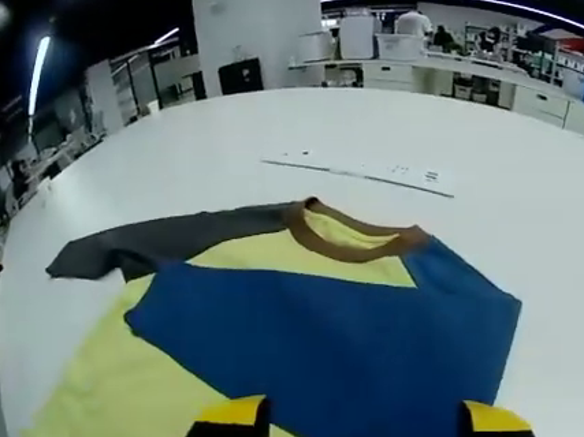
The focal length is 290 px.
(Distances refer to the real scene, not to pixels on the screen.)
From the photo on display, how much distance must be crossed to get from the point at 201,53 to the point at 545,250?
3.367 metres

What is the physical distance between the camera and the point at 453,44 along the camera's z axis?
394.8 cm

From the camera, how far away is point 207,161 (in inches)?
20.74

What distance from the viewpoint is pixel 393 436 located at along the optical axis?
0.382ft

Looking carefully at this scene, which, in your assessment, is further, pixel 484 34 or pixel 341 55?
pixel 484 34

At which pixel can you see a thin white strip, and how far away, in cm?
(365, 170), 37.7 cm

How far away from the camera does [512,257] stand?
0.676ft

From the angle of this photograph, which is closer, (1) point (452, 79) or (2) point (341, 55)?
(2) point (341, 55)

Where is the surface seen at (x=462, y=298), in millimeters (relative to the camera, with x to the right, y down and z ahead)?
(125, 57, 180)

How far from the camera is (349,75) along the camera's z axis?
9.696 feet

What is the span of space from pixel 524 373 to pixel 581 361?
5.8cm

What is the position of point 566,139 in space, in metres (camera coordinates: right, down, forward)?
(0.606, -0.226, 0.426)

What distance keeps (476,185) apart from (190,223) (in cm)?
36.2

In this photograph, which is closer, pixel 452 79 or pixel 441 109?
pixel 441 109

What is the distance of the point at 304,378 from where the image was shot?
159mm

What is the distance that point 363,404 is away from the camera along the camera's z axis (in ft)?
0.448

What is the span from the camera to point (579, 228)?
0.212 m

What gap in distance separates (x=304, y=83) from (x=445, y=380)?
9.724 feet
